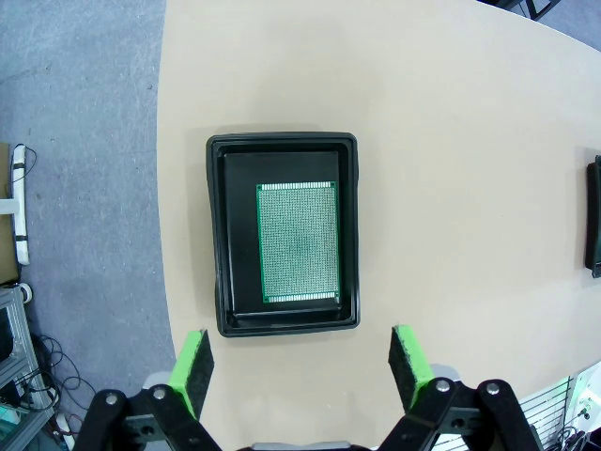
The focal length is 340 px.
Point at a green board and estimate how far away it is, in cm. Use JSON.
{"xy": [297, 213], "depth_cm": 33.6}
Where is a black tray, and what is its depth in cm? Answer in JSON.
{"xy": [242, 162], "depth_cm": 32.4}
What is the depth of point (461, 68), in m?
0.349
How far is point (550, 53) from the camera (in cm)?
36.7
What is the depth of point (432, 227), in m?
0.360
